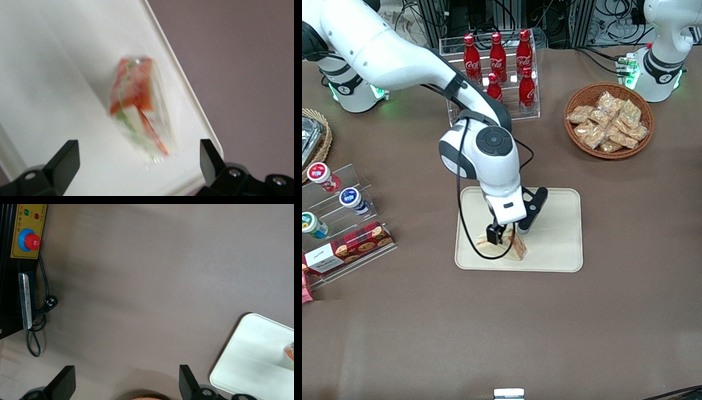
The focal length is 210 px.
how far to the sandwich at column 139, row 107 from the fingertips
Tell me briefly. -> Something like 6.3 centimeters.
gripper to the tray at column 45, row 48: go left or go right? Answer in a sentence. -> For the tray at column 45, row 48, it's left.
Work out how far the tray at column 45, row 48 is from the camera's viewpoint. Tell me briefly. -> 27.3 centimeters or so.
